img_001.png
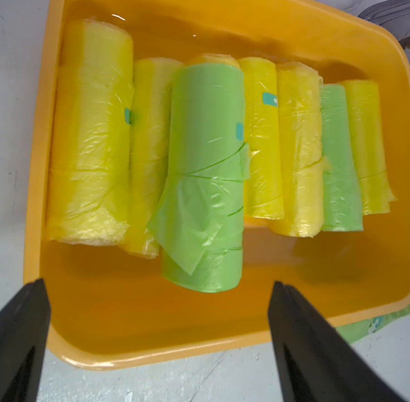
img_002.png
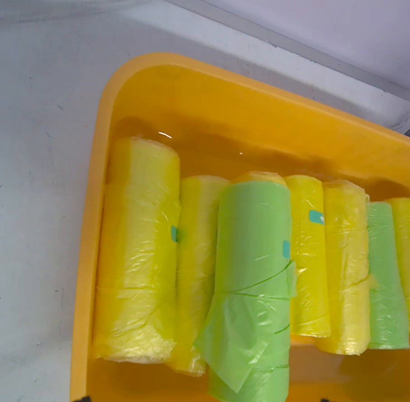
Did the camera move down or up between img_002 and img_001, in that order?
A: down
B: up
A
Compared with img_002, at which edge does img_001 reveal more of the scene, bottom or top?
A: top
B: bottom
B
